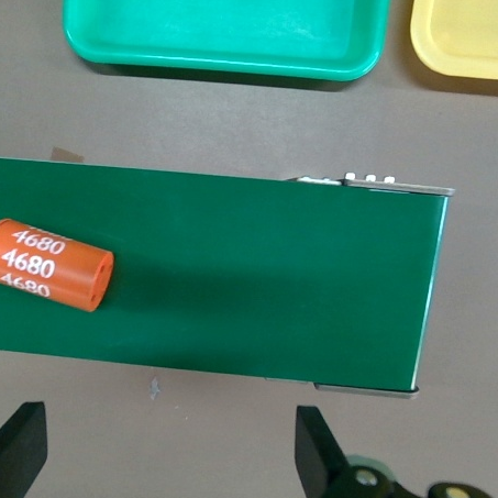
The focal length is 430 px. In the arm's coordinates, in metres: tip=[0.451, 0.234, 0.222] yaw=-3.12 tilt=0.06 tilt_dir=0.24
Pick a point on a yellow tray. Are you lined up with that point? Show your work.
Yellow tray: pixel (477, 36)
Spot straight below the gripper: (199, 313)
Error right in the picture ≈ 0.227 m
Error up in the picture ≈ 0.214 m
Picture right, in the arm's axes = (cos(yaw), sin(yaw)) = (cos(-3.12), sin(-3.12)) = (-1.000, -0.022)
Picture up, in the arm's axes = (-sin(yaw), cos(yaw)) = (0.022, -1.000)
Move = error right × picture right + error up × picture up = 0.227 × (-1.000, -0.022) + 0.214 × (0.022, -1.000) = (-0.222, -0.219) m
Target = tip + move = (0.451, 0.234) + (-0.222, -0.219) = (0.229, 0.015) m
Length of the move = √((-0.222)² + (-0.219)²) = 0.312 m
Lined up (within 0.02 m)? 0.312 ≥ 0.02, so no
